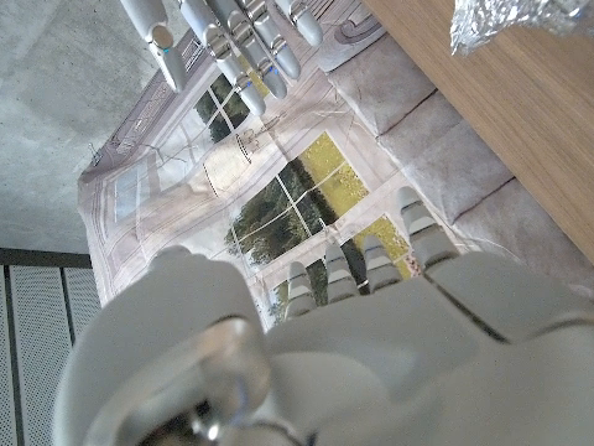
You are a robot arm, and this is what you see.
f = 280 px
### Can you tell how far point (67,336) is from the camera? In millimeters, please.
About 1239 mm.

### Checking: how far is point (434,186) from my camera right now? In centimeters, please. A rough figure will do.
About 43 cm.

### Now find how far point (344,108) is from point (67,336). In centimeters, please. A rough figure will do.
About 147 cm.

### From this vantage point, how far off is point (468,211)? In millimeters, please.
About 396 mm.

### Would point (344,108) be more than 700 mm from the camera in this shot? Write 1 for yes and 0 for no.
0

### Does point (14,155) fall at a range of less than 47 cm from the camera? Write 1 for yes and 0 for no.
0

